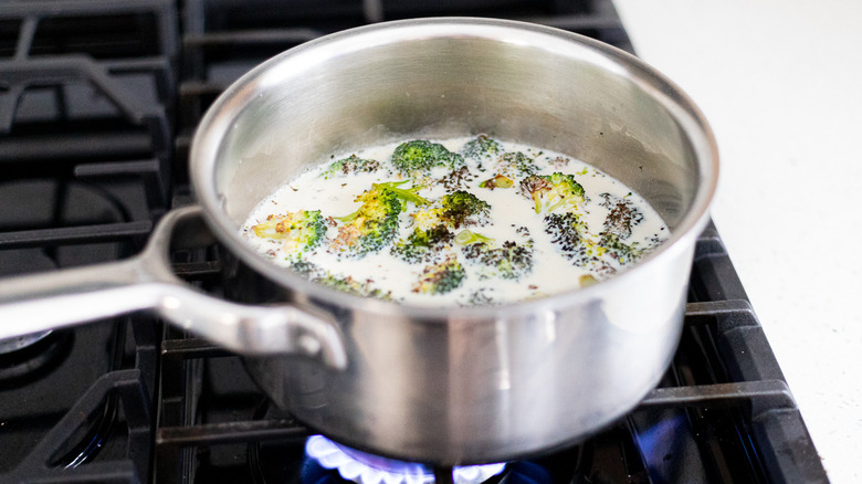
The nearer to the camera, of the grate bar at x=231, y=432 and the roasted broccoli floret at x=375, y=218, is the grate bar.
